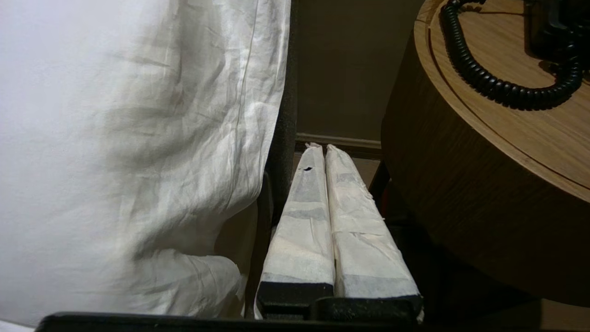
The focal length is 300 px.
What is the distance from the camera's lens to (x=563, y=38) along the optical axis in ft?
0.894

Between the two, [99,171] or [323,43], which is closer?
[99,171]

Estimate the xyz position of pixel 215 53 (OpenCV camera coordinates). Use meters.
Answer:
(-0.066, -0.095, 0.244)

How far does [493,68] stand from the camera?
0.940 feet

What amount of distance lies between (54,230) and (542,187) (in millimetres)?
303

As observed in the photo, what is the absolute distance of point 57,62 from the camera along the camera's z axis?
0.163 metres

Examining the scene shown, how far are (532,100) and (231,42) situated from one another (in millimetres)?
257

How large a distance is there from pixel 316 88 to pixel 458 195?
0.515 metres

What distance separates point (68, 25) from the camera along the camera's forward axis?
171 mm

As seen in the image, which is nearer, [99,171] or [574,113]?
[99,171]

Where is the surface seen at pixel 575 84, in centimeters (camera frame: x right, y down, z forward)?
(23.7, -7.4, 25.5)

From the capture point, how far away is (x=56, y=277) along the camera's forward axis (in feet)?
0.492

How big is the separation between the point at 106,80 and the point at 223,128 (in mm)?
89

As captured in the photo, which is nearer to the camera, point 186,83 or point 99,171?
point 99,171

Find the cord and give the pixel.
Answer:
(498, 85)

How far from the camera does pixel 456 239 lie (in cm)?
31.6

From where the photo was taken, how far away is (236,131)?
0.824ft

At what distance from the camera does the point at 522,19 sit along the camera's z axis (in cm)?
33.1
